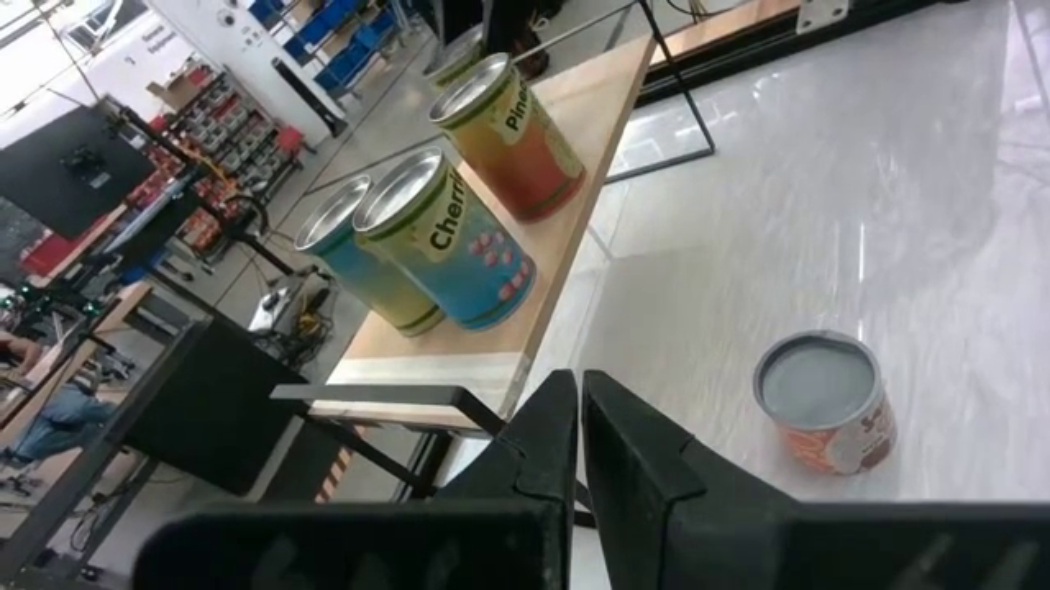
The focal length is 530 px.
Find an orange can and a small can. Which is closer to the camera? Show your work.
Orange can: at (494, 122), depth: about 33.2 cm
Small can: at (817, 379), depth: about 28.9 cm
Comparison: 28.9 < 33.2
Closer to the camera: small can
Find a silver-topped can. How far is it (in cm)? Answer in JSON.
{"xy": [373, 279], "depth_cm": 35.1}
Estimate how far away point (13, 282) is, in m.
2.712
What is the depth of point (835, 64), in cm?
53.8
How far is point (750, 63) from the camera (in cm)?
62.1
